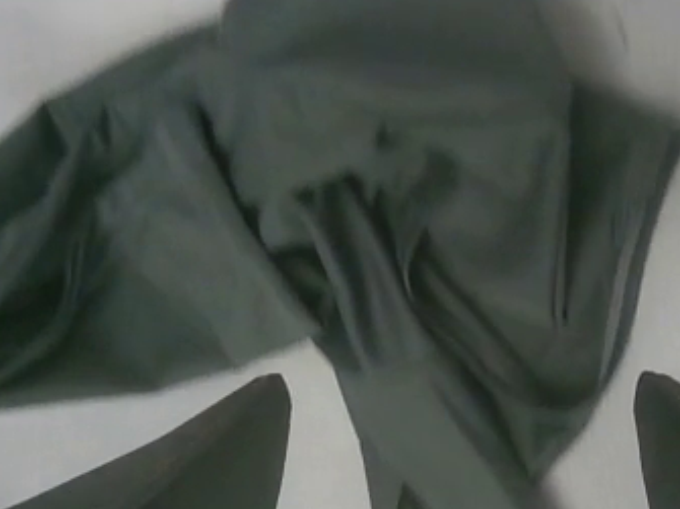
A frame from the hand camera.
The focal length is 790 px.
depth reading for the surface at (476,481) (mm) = 327
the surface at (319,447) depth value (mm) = 418
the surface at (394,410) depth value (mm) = 340
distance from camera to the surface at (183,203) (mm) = 380
